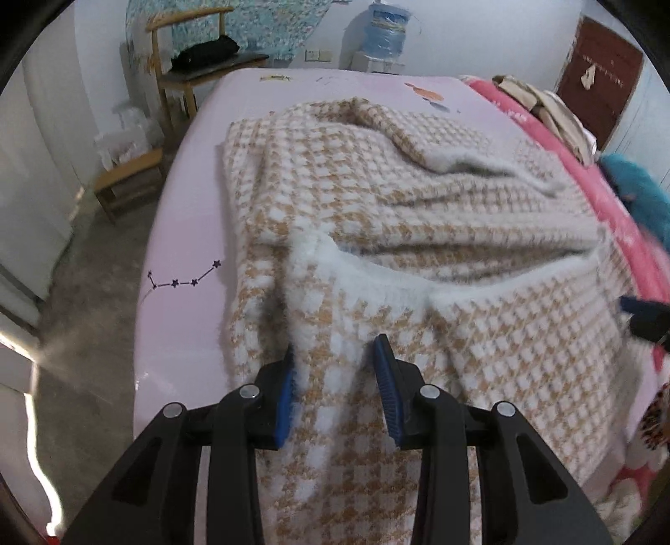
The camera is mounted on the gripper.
How far into the scene is the point at (x=342, y=349), counting from the camera in inches? Round it. Number only. -> 4
Find the depth of the low stool. Measure in inches. Round it. Number only. -> 24
I'd like the distance from the camera to the point at (x=211, y=400). Measure in inches. Round it. Number only. -> 4
